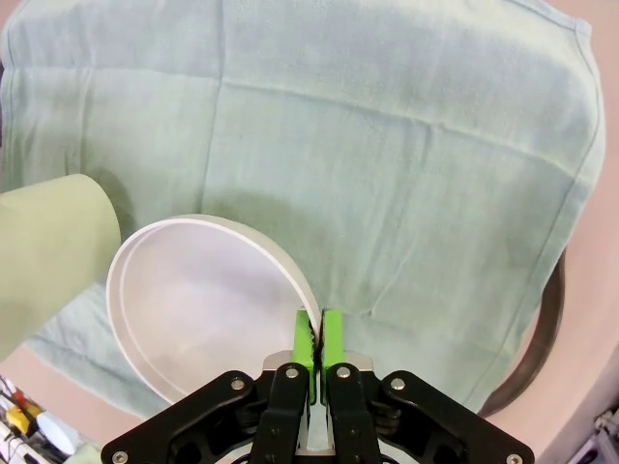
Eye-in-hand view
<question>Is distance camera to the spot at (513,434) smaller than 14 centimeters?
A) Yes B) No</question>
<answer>B</answer>
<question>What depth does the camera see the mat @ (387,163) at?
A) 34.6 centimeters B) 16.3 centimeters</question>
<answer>B</answer>
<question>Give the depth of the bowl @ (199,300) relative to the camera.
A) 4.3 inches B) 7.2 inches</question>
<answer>B</answer>
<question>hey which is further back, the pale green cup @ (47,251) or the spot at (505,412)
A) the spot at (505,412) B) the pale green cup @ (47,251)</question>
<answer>A</answer>
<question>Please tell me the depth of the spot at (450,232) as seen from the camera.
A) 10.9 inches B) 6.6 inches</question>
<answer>B</answer>
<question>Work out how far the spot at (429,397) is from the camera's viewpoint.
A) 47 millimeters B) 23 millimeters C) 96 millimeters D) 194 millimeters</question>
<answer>C</answer>
